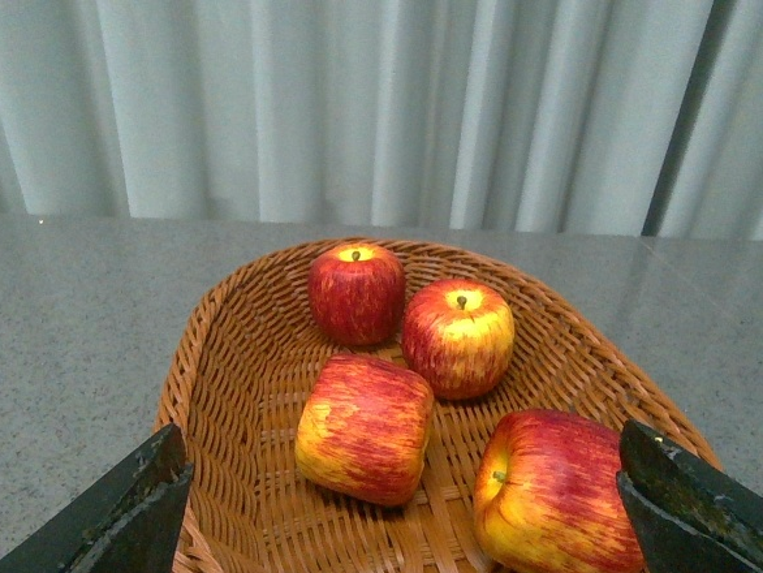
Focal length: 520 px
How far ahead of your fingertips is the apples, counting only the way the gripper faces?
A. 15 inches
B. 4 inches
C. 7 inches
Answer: B
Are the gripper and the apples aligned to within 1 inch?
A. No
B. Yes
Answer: A
